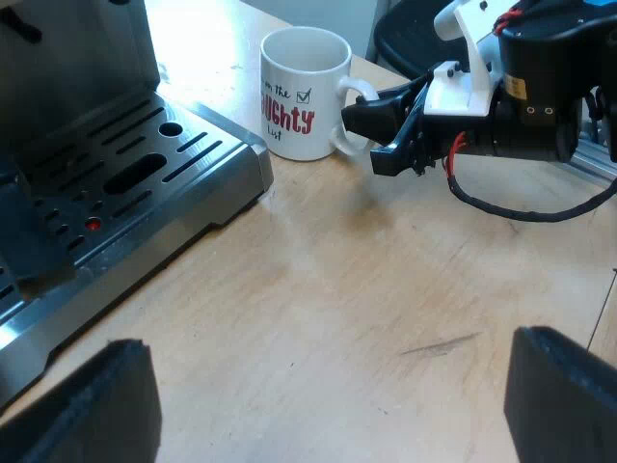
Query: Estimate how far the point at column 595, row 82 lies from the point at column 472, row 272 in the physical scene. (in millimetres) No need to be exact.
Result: 191
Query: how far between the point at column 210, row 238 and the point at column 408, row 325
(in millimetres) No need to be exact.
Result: 174
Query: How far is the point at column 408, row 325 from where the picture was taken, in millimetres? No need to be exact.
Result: 446
